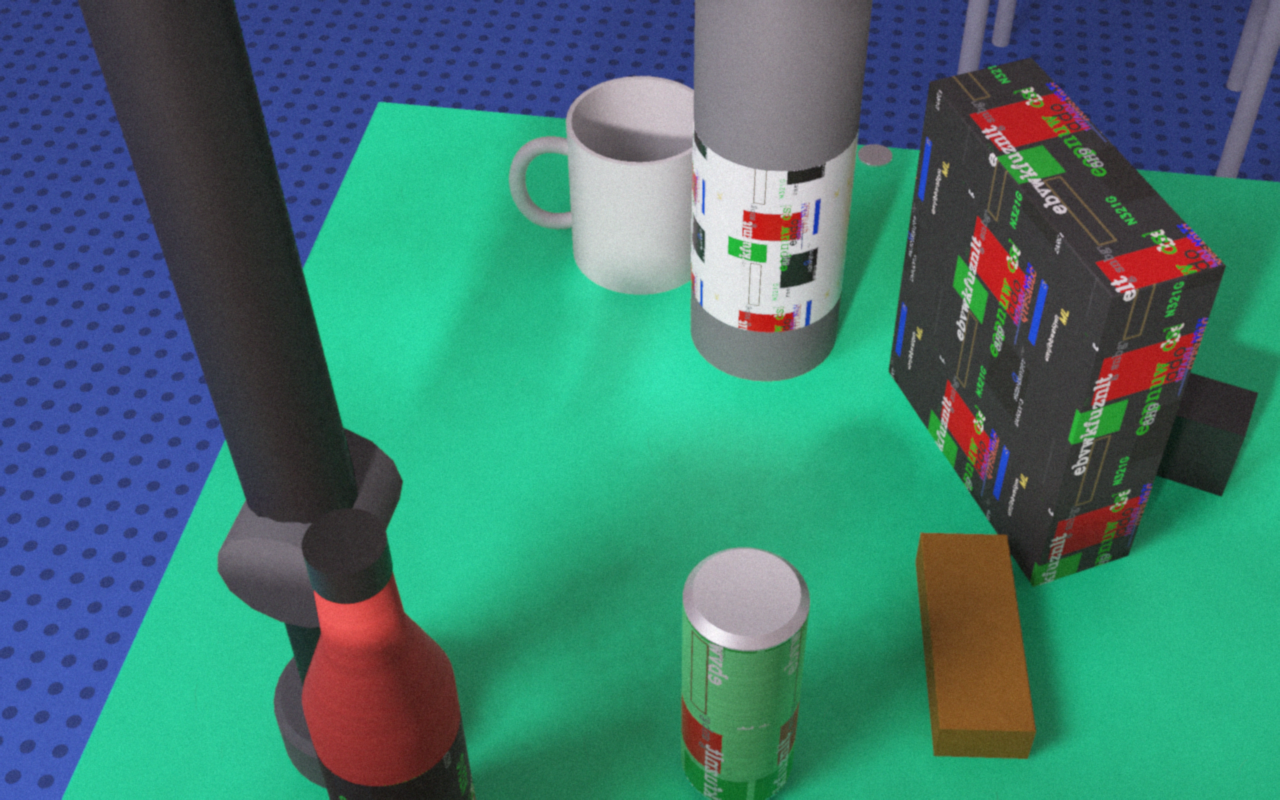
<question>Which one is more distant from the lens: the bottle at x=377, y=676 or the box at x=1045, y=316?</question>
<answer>box</answer>
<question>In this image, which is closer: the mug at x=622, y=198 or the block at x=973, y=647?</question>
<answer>block</answer>
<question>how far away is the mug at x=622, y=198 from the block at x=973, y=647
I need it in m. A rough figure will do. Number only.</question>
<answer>0.33</answer>
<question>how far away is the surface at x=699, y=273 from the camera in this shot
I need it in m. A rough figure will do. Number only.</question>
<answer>0.91</answer>
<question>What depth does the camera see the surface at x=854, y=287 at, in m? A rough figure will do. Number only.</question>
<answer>1.00</answer>
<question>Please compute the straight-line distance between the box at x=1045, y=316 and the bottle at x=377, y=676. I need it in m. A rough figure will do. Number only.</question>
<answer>0.35</answer>
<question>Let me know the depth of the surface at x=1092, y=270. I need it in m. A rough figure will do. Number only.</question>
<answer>0.70</answer>
